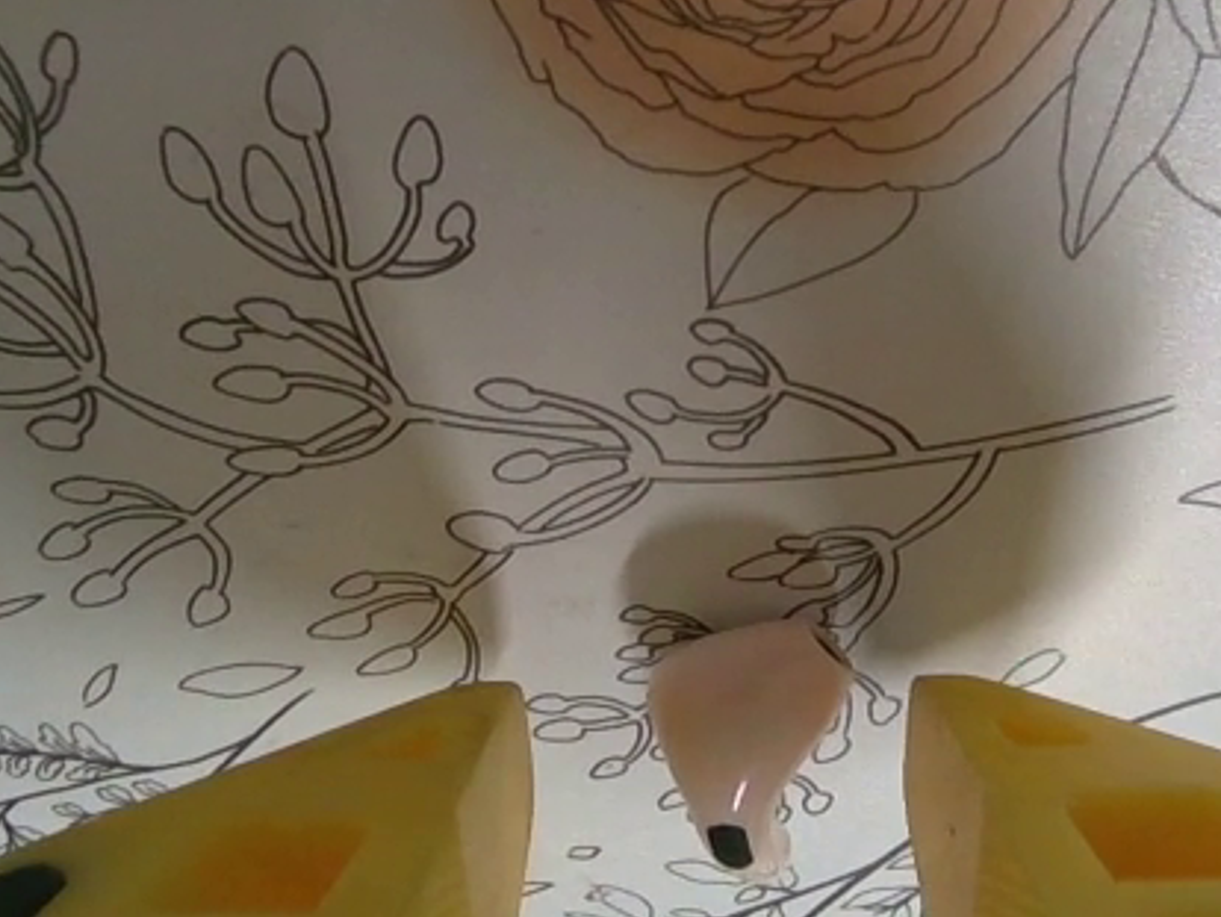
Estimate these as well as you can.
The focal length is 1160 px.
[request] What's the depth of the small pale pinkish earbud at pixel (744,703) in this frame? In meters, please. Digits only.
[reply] 0.093
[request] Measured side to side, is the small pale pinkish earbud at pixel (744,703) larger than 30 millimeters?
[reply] No
